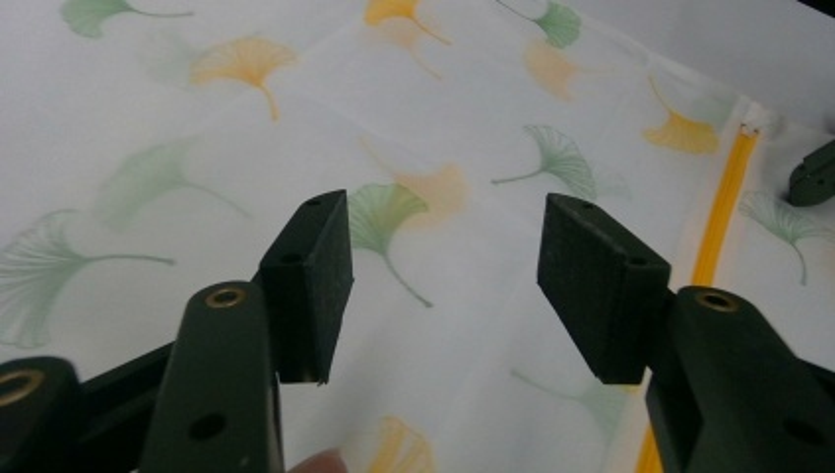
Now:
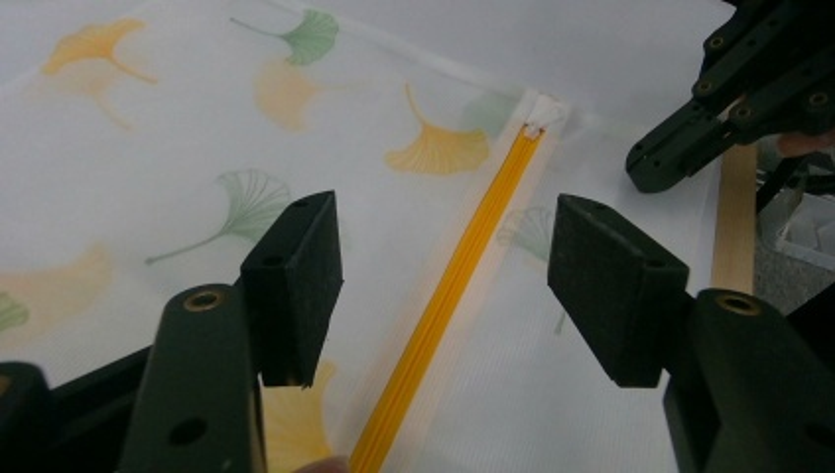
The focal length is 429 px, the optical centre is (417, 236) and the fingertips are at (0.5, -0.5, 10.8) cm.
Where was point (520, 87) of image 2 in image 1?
[733, 92]
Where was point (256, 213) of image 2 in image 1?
[561, 160]
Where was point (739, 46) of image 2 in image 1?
out of view
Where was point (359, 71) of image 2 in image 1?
[604, 60]
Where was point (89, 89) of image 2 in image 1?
[403, 42]
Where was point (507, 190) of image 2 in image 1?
[737, 174]
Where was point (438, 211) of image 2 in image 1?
[691, 181]
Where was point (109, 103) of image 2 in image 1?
[420, 55]
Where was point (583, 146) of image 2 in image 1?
[790, 150]
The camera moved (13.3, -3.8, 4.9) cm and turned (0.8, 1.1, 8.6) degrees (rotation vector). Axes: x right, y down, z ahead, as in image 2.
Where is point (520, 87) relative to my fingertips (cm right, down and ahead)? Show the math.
Match in image 1: (733, 92)
Lens distortion: small
Corrected for the turn = (733, 92) rotated by (-0.8, -1.1, -8.6) degrees = (695, 56)
Parallax in x = 695 - 520 = 175 px
Pixels from centre = 695 - 417 = 278 px
Depth = (focal length * move right - pixels from centre * move ahead) / parallax = (429 * 13.3 - 278 * 4.9) / 175 = (5705.7 - 1362.2) / 175 = 4343.5 / 175 = 24.8 cm
Right of the camera = (x - centre x) * depth / focal length = (520 - 417) * 24.8 / 429 = 6.0 cm
Down from the camera = (y - centre y) * depth / focal length = (87 - 236) * 24.8 / 429 = -8.6 cm
From the fingertips = (right, down, depth) - fingertips = (6.0, -8.6, 24.8) - (0.5, -0.5, 10.8) = (5.5, -8.1, 14.0) cm
Between the fingers? no
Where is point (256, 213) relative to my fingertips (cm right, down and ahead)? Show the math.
Match in image 1: (561, 160)
Lens distortion: small
Corrected for the turn = (561, 160) rotated by (-0.8, -1.1, -8.6) degrees = (539, 147)
Parallax in x = 539 - 256 = 283 px
Pixels from centre = 539 - 417 = 122 px
Depth = (focal length * move right - pixels from centre * move ahead) / parallax = (429 * 13.3 - 122 * 4.9) / 283 = (5705.7 - 597.8) / 283 = 5107.9 / 283 = 18.0 cm
Right of the camera = (x - centre x) * depth / focal length = (256 - 417) * 18.0 / 429 = -6.8 cm
Down from the camera = (y - centre y) * depth / focal length = (213 - 236) * 18.0 / 429 = -1.0 cm
From the fingertips = (right, down, depth) - fingertips = (-6.8, -1.0, 18.0) - (0.5, -0.5, 10.8) = (-7.3, -0.5, 7.2) cm
Between the fingers? no
